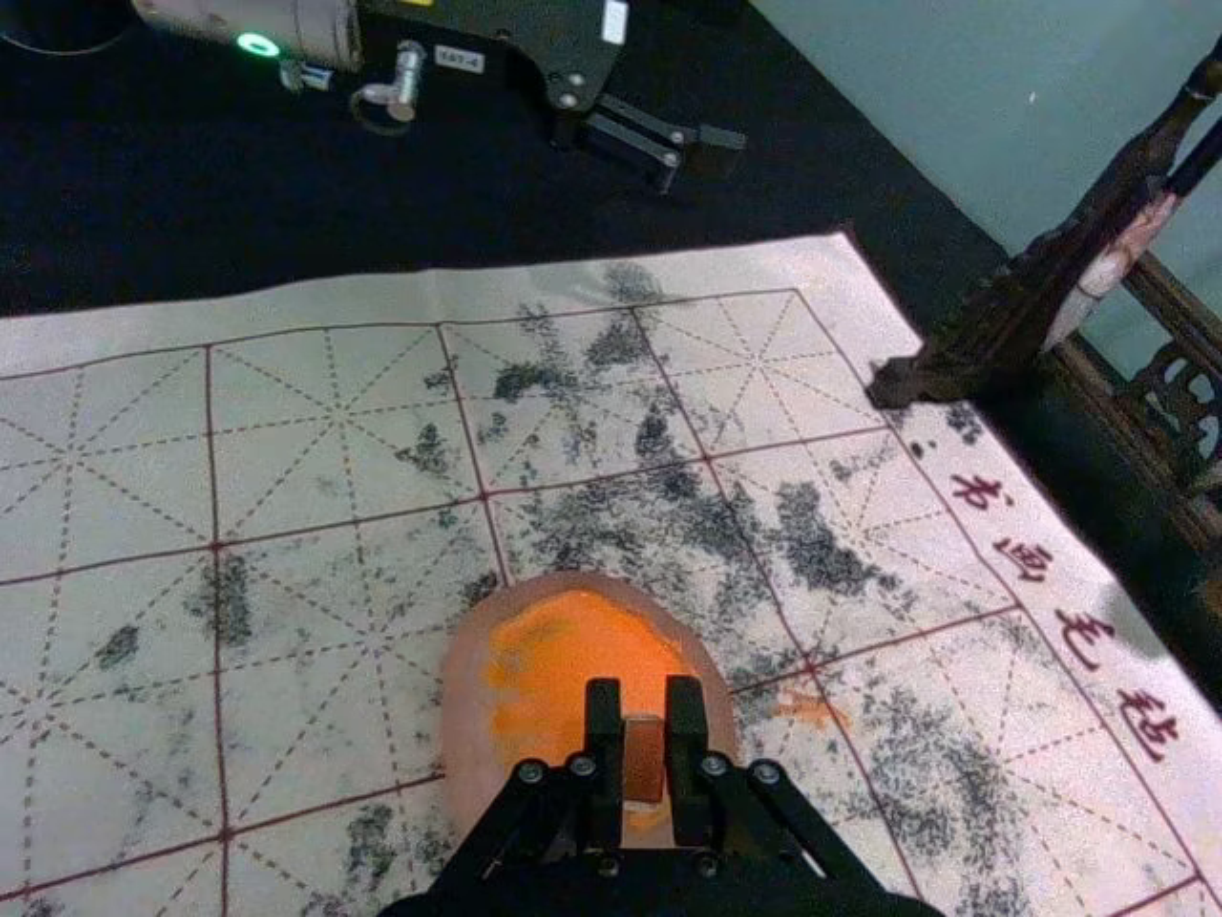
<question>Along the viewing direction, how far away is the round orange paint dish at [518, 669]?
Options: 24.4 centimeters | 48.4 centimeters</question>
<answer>24.4 centimeters</answer>
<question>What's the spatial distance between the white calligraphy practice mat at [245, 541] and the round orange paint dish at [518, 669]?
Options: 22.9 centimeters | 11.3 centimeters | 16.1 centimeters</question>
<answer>11.3 centimeters</answer>
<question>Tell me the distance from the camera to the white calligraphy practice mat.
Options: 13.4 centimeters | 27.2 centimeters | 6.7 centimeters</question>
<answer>27.2 centimeters</answer>
